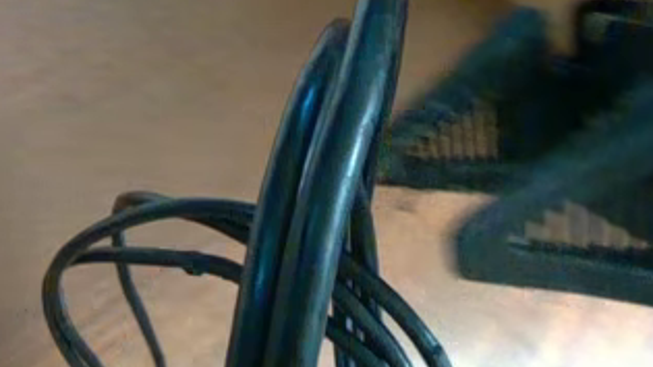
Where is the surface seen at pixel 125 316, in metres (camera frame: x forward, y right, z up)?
(0.409, -0.126, -0.083)

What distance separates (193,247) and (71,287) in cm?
9.2

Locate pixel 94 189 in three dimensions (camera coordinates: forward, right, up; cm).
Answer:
(45.0, -16.0, -0.4)

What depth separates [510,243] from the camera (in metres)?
0.166

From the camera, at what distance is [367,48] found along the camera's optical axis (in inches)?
3.48

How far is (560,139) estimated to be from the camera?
0.793 ft

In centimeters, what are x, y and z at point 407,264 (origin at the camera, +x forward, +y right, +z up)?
(53.6, 6.2, -6.4)

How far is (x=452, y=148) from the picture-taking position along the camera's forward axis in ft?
0.770

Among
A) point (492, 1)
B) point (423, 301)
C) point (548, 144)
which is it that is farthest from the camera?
point (492, 1)

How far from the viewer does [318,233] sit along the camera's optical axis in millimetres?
79

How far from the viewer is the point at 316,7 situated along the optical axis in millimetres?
680

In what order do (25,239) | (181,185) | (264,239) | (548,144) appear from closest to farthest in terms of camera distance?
(264,239), (548,144), (25,239), (181,185)

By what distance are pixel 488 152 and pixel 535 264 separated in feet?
0.251

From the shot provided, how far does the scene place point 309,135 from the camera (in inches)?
3.25

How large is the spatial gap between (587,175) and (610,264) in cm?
2.6

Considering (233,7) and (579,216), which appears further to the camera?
(233,7)

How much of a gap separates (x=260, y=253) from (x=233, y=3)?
581mm

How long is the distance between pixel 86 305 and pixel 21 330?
0.134 feet

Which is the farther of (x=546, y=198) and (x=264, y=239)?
(x=546, y=198)

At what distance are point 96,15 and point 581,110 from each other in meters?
0.426

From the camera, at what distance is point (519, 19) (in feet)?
0.773

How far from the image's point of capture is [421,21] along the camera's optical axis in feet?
2.449

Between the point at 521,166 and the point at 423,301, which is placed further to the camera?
the point at 423,301
